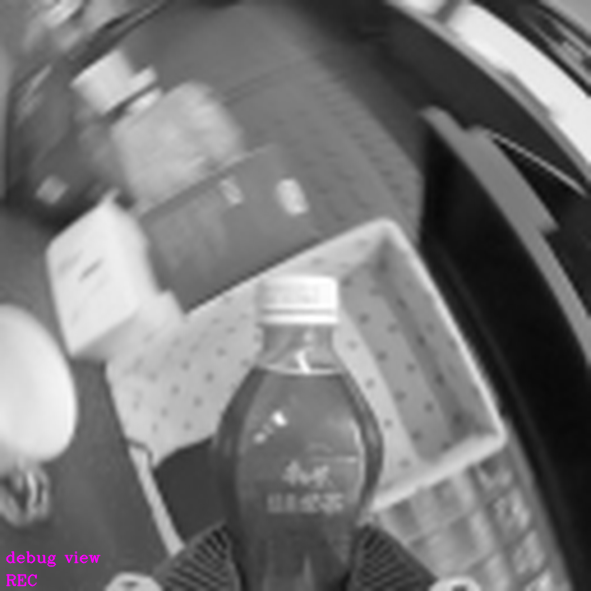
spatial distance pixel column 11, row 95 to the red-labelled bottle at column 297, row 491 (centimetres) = 62
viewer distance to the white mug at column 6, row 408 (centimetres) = 22
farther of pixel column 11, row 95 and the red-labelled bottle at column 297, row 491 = pixel column 11, row 95
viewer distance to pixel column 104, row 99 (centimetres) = 84
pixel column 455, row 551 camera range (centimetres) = 38
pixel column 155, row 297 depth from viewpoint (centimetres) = 44
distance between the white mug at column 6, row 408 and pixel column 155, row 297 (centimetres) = 24
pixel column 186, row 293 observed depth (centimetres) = 50
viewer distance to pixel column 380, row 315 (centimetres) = 47
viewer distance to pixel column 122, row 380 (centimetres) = 44
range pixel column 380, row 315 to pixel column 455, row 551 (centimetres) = 31
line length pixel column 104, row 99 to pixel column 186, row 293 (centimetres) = 69
